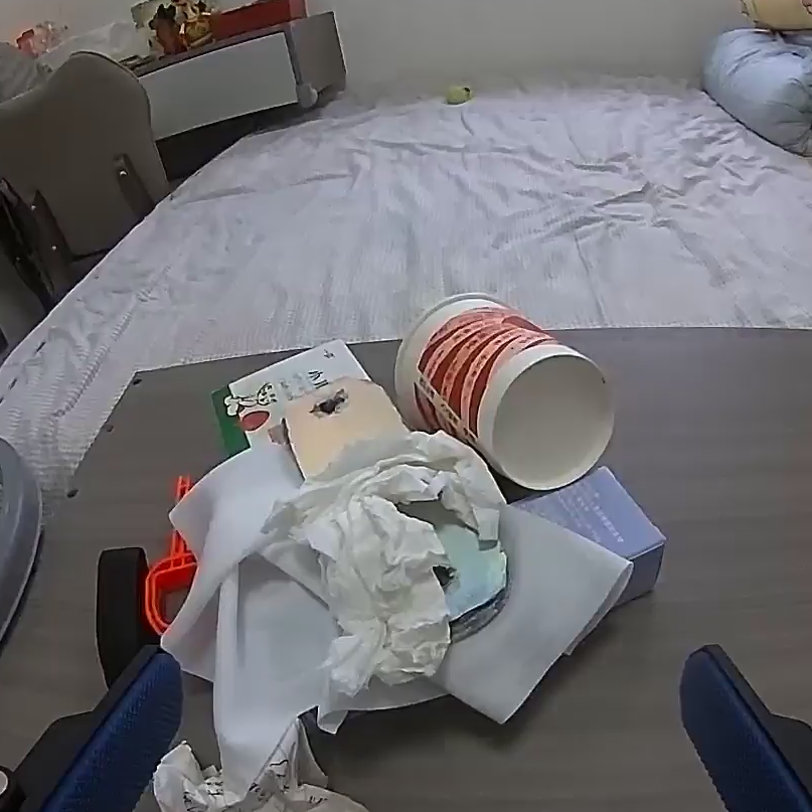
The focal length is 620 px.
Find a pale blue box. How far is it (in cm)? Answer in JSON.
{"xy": [621, 525], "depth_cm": 21.7}
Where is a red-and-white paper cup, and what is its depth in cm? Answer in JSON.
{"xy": [500, 404], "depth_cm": 20.9}
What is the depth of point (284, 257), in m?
0.712
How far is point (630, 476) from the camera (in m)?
0.273
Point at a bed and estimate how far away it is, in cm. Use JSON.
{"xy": [480, 213], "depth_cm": 72.1}
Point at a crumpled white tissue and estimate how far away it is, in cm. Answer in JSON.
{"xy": [399, 576], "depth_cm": 18.0}
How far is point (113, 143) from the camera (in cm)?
101.5
